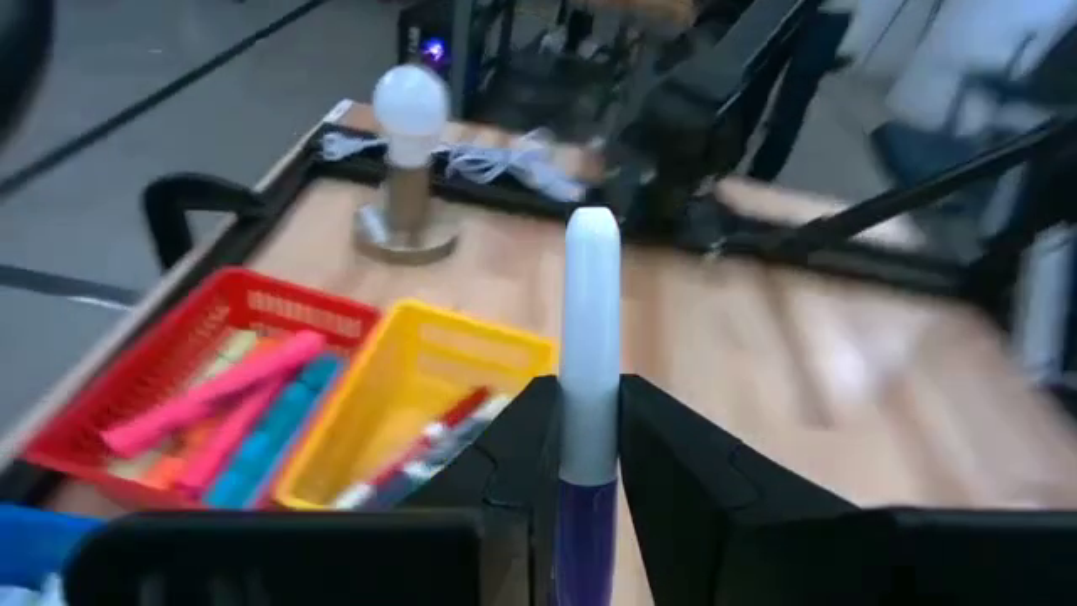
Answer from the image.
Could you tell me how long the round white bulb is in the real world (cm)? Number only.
7.9
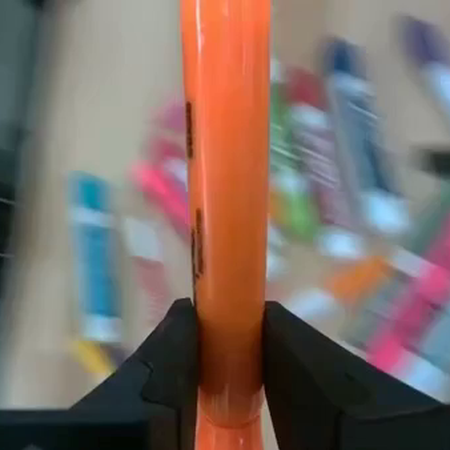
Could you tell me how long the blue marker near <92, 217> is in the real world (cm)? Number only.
12.5
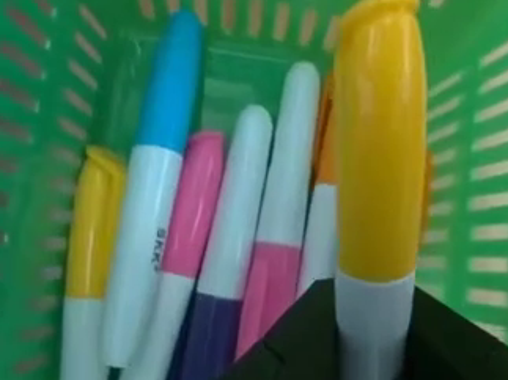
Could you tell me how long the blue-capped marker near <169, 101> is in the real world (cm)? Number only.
8.9
